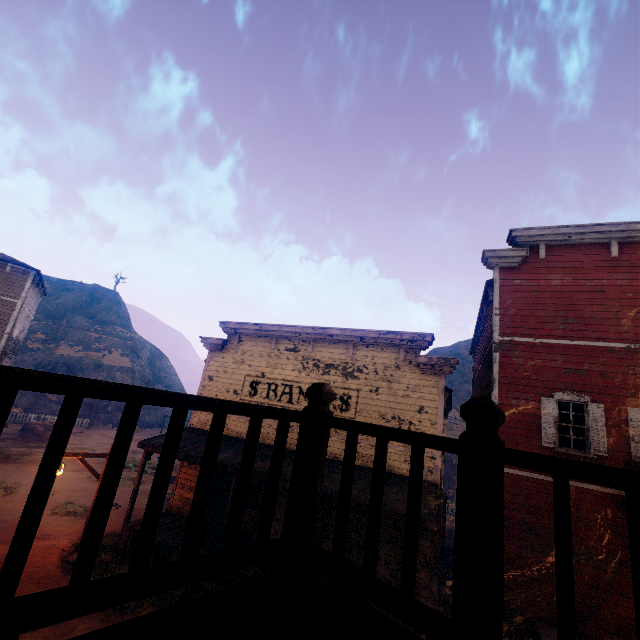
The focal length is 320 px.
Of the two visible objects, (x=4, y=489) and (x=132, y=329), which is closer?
(x=4, y=489)

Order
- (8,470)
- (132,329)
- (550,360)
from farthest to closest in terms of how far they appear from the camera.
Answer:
(132,329), (8,470), (550,360)

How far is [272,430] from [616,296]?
1222cm

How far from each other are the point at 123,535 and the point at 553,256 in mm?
17515

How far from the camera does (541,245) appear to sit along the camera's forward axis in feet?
35.8

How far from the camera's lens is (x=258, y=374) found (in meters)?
13.3

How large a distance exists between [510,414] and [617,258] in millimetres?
5969

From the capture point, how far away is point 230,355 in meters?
14.1

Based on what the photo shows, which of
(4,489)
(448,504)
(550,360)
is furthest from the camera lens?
(448,504)

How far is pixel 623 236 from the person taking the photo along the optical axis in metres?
10.0

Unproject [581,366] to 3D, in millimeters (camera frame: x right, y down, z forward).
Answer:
(7789, 1385, 9531)

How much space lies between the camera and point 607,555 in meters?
8.12

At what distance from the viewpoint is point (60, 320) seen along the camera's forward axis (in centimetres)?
4988

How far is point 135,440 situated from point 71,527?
67.9 ft

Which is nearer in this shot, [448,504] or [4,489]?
[4,489]

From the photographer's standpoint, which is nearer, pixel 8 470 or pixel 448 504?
pixel 8 470

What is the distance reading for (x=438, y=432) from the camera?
10.2 m

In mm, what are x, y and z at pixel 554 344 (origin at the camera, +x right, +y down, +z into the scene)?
(7288, 761, 9945)

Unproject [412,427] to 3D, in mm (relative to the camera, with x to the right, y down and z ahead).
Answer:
(3058, 3554, 10578)

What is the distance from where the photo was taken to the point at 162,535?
10688 mm

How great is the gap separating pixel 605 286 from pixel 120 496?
22.4 m

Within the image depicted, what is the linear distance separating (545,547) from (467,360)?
50.8 metres

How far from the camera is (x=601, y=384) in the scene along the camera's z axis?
9.22 meters
